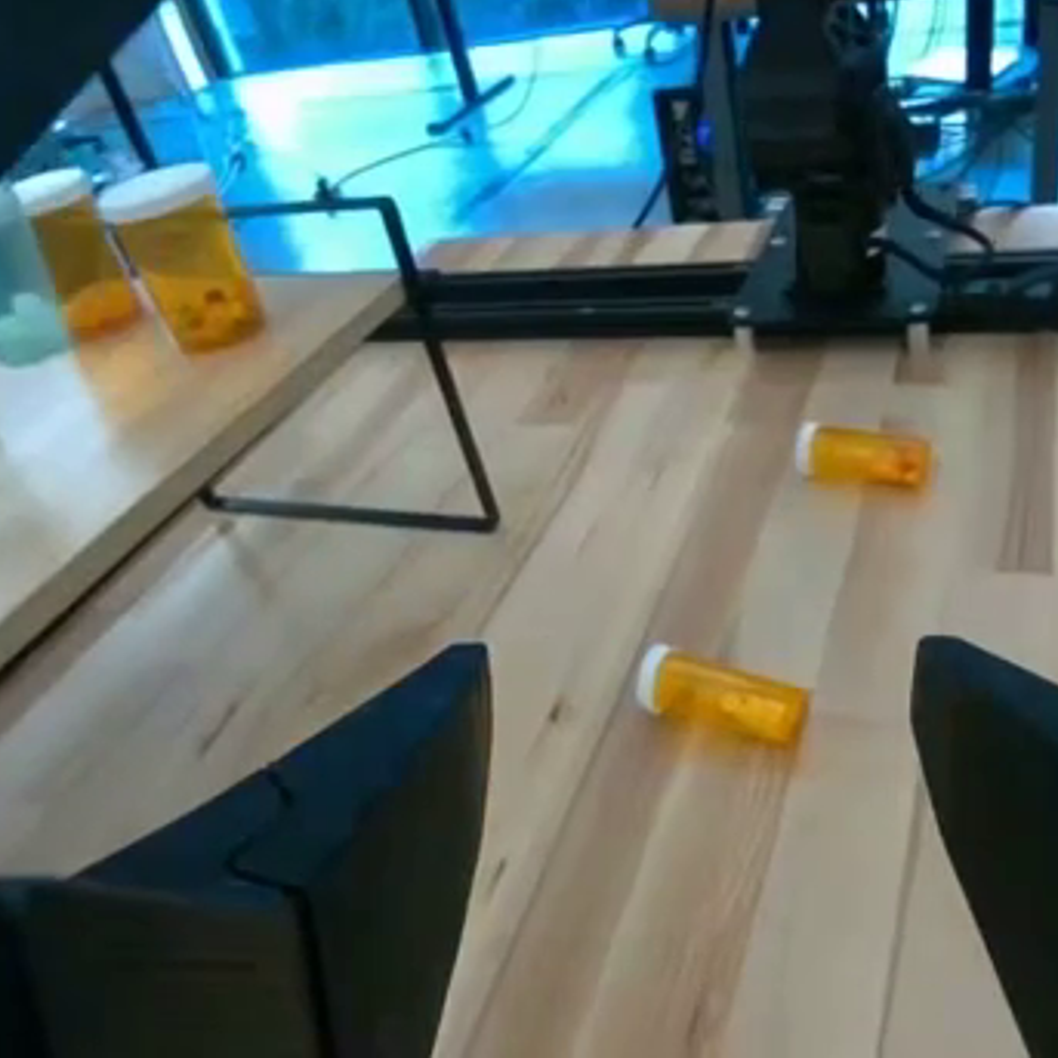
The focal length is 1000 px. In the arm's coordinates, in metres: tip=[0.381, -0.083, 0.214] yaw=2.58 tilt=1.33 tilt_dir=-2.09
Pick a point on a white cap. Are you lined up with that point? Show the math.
White cap: at (155, 192)
Where the gripper would land, going straight down: below the picture
Gap right in the picture ≈ -0.193 m
Gap up in the picture ≈ 0.311 m
Picture right, in the arm's axes = (cos(yaw), sin(yaw)) = (cos(2.58), sin(2.58)) = (-0.846, 0.533)
Picture up, in the arm's axes = (-sin(yaw), cos(yaw)) = (-0.533, -0.846)
Move = gap right * picture right + gap up * picture up = -0.193 * (-0.846, 0.533) + 0.311 * (-0.533, -0.846) = (-0.002, -0.366) m
New position = tip + move = (0.381, -0.083) + (-0.002, -0.366) = (0.379, -0.449) m
Distance to move = sqrt((-0.002)^2 + (-0.366)^2) = 0.366 m
Lined up (within 0.02 m)? 0.366 >= 0.02, so no
